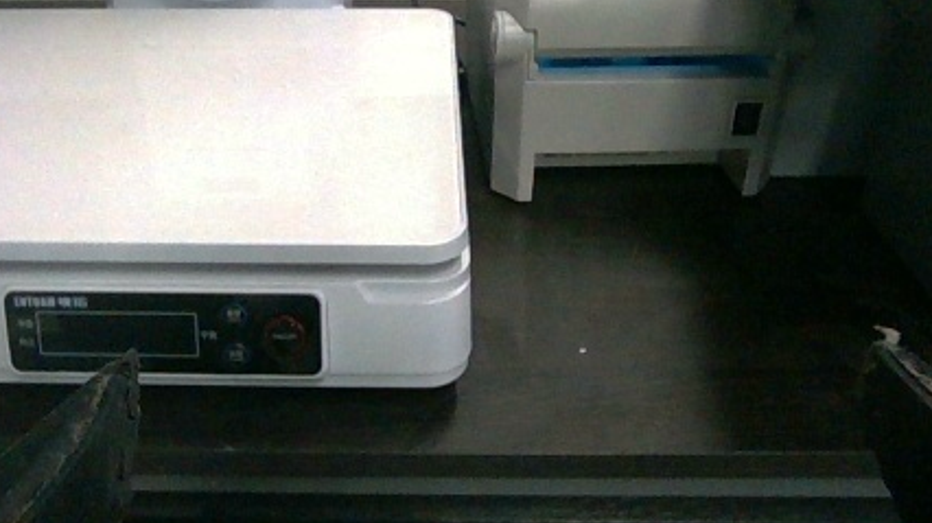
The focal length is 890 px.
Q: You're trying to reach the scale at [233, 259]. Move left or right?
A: left
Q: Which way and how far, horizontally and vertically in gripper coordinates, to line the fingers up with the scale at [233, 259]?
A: 8.3cm left, 13.4cm down
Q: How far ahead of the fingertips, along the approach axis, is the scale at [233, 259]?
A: 21.5cm
